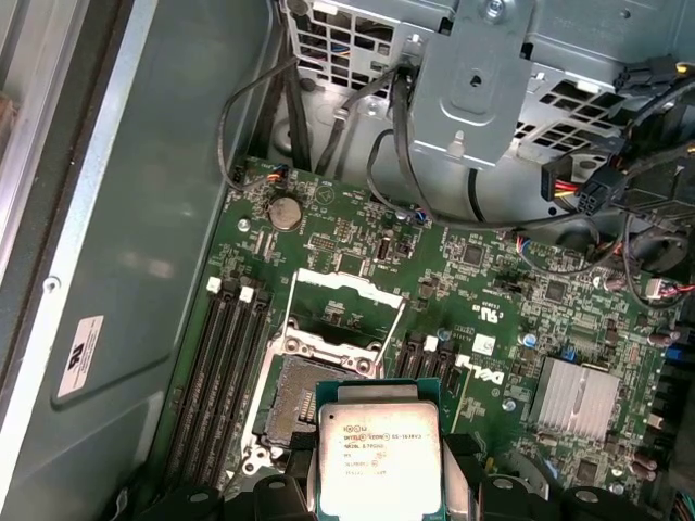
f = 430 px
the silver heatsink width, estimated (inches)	1.8
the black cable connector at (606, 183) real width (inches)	0.5
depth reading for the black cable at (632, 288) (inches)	10.7
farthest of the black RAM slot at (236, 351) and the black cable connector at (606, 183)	black RAM slot
